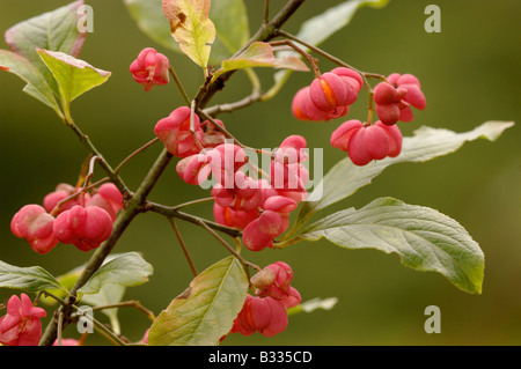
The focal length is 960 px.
The camera is separated from the red-tinged leaf near (261, 60) by 0.194 m.
To grasp the yellow-green leaf near (203, 308), the gripper must open about 0.013 m.
In reality, the pink seed capsule near (83, 227) is 0.013 m wide.
The real-world width of the twig near (188, 218) is close to 0.002 m.
The twig near (188, 218) lies at roughly 0.226 m from the camera.
